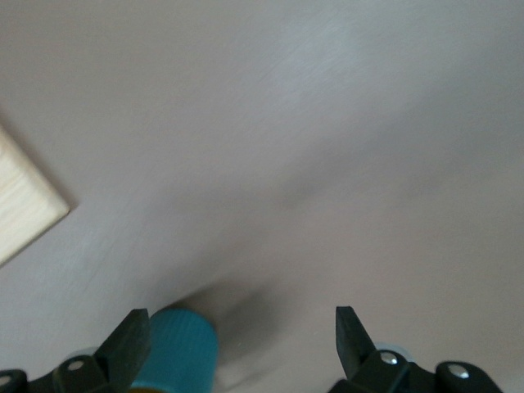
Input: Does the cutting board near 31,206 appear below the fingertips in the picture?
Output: No.
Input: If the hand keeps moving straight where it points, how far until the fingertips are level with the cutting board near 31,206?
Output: Roughly 10.5 cm.
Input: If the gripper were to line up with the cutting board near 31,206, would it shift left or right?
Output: Left.
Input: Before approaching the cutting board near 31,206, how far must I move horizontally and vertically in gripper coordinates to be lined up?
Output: Left: 18.2 cm, up: 4.1 cm.
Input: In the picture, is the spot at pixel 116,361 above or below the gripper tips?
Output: Below.
